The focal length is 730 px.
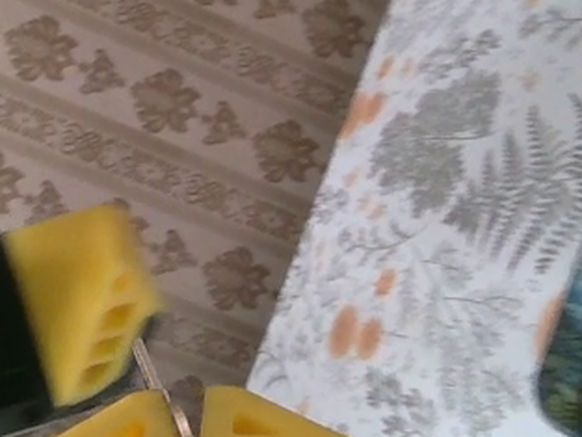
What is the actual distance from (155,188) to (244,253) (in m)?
0.115

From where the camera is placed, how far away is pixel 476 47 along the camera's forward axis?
0.512 metres

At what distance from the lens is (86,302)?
0.192m

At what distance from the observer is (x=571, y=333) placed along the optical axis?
238 mm

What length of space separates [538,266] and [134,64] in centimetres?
46.6

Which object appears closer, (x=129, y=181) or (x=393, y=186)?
(x=393, y=186)

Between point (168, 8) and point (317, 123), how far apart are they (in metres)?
0.197

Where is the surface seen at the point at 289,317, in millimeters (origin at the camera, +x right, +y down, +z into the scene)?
(-4, 84, 641)

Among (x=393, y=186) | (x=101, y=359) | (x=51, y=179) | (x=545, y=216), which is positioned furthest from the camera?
(x=51, y=179)

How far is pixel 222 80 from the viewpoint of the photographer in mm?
741

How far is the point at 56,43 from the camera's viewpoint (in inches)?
26.99

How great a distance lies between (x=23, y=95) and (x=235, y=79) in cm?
21.6

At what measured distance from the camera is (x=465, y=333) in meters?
0.413

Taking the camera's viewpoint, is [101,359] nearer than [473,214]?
Yes

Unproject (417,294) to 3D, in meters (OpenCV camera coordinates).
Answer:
(0.076, 0.046, 0.471)

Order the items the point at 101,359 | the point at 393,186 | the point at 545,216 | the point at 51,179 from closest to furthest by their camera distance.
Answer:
the point at 101,359
the point at 545,216
the point at 393,186
the point at 51,179

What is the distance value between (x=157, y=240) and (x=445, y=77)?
13.27 inches

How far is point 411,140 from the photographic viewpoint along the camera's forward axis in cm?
55.3

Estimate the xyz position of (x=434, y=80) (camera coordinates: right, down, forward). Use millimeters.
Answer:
(104, -103, 552)

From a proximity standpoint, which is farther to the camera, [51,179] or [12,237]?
[51,179]

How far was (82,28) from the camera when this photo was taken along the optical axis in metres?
0.692

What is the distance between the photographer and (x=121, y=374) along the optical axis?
0.707 ft

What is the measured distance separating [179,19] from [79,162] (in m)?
0.179
